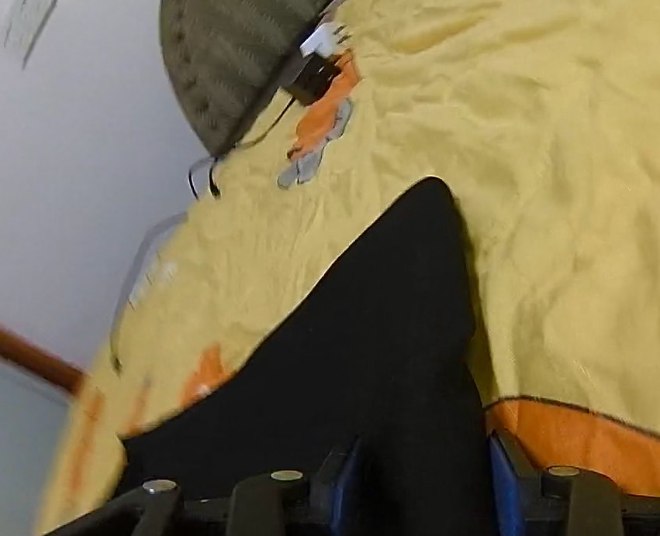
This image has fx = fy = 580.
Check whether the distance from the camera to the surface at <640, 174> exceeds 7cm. Yes.
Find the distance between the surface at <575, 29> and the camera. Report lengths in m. Roughly 0.212m.
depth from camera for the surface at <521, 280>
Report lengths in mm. Roughly 171mm.
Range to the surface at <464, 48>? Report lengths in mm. Roughly 298mm.
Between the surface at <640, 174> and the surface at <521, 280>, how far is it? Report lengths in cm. Roughly 4.9cm.
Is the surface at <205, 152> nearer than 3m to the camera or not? Yes.
